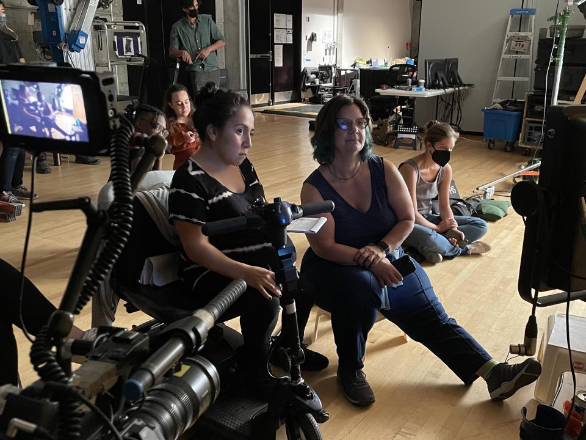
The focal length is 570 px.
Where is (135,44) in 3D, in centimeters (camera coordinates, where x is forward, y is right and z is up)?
(688, -186, 208)

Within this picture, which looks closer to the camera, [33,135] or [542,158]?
[33,135]

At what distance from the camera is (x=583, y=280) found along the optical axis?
48.2 inches

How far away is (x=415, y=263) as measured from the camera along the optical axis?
2228 mm

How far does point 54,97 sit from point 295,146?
21.0 feet

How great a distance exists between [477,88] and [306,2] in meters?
4.60

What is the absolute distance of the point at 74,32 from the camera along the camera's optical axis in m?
4.86

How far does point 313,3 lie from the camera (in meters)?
11.4

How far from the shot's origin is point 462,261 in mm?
3554

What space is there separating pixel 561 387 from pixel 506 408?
0.21 metres

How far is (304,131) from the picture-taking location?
8406 millimetres

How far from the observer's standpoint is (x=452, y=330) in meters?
2.12

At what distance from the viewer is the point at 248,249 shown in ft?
6.41

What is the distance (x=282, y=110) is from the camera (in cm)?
1052

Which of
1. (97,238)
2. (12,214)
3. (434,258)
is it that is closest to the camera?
(97,238)

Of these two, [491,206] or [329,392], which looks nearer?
[329,392]

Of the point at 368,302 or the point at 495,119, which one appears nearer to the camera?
the point at 368,302

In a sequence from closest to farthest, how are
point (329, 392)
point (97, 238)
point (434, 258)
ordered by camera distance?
point (97, 238) → point (329, 392) → point (434, 258)

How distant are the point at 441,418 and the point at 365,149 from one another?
1.04 meters

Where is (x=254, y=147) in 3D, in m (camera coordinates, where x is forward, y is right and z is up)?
(7.12, -0.48, 0.89)

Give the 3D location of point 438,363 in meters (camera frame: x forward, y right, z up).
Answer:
(2.38, 0.61, -0.60)

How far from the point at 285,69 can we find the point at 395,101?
3.72m

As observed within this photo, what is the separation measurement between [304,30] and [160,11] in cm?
354
